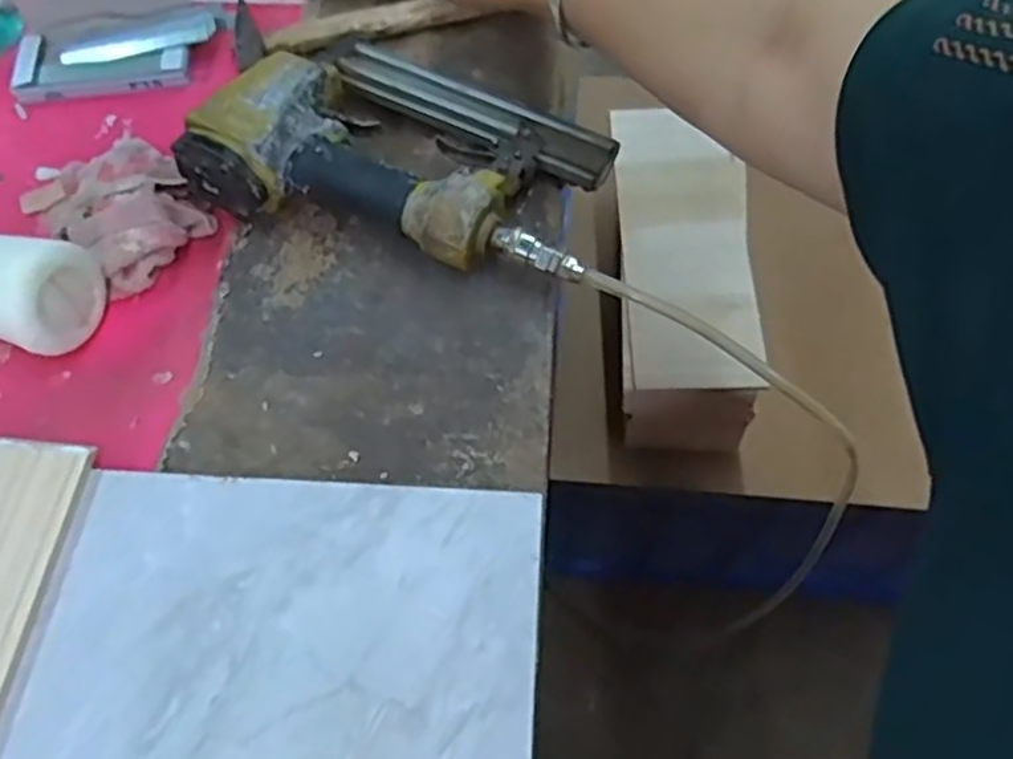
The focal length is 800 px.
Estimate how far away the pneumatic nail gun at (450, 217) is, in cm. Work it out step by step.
Edges: (209, 97), (597, 188)
True size ≈ 25.1 cm
Size in pixels = √((597 − 209)² + (188 − 97)²) = 399 px
Depth = focal length × true size ÷ size in pixels = 800 × 25.1 ÷ 399 = 50.3 cm
